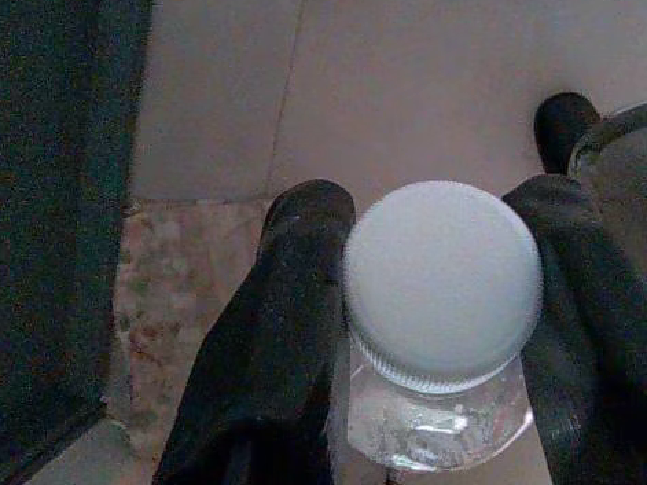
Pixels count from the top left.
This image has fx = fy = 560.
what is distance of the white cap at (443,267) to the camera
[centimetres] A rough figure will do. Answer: about 8 centimetres
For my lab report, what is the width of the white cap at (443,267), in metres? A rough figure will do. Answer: about 0.03 metres
